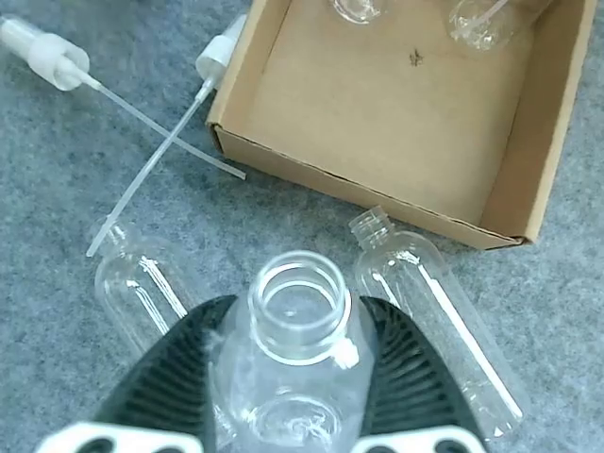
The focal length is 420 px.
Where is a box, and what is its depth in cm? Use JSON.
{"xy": [378, 123], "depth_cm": 23.4}
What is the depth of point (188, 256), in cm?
21.6
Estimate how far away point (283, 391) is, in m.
0.10
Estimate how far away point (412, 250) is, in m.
0.22
